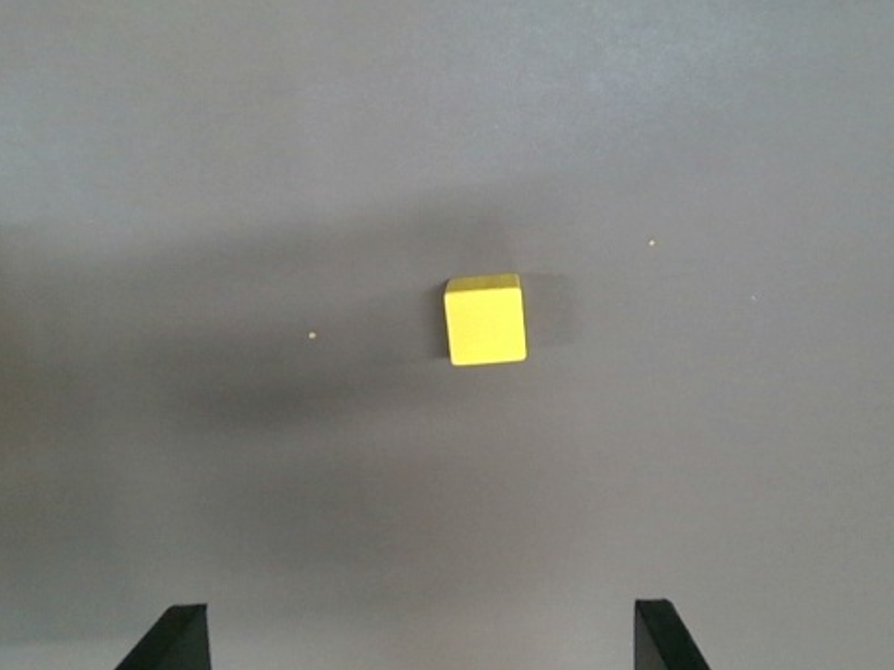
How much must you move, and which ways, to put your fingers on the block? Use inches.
right by 0.9; up by 1.8; forward by 12.1
